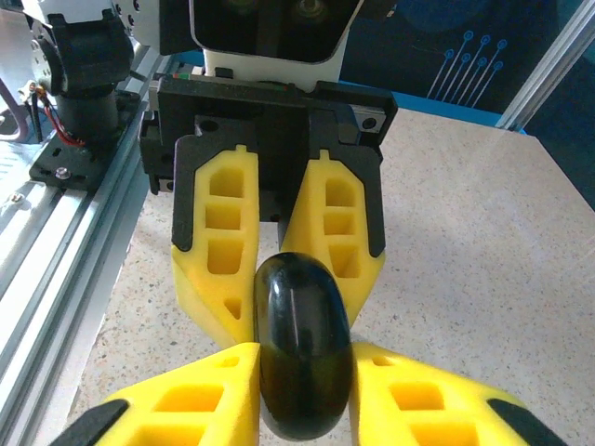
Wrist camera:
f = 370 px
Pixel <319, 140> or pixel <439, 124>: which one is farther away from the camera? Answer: pixel <439, 124>
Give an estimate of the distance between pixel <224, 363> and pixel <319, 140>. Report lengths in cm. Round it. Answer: Looks like 8 centimetres.
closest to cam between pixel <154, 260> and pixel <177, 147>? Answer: pixel <177, 147>
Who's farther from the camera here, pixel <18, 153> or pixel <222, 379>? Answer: Pixel <18, 153>, I'd say.
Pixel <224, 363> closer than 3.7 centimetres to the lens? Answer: nope
